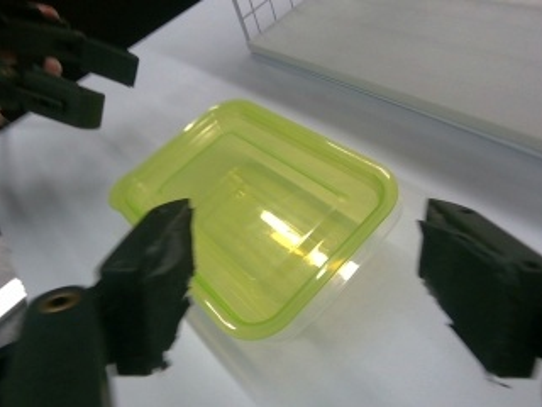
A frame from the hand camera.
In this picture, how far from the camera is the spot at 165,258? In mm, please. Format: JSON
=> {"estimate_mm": 80}
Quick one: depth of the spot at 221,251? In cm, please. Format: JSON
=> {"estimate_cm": 24.2}
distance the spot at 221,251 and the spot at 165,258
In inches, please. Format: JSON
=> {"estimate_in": 6.5}
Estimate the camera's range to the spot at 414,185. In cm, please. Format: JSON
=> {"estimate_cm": 23.2}
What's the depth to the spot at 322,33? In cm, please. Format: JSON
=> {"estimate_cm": 34.5}
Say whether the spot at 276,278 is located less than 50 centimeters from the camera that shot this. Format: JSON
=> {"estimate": true}
